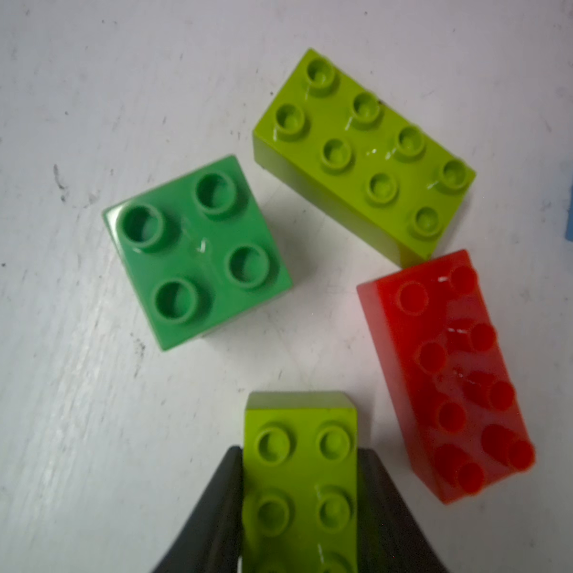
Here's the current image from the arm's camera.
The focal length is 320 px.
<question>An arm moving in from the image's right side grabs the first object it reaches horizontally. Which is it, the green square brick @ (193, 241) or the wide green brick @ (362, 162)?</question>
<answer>the wide green brick</answer>
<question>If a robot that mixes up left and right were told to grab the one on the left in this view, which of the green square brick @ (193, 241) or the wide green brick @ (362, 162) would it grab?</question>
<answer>the wide green brick</answer>
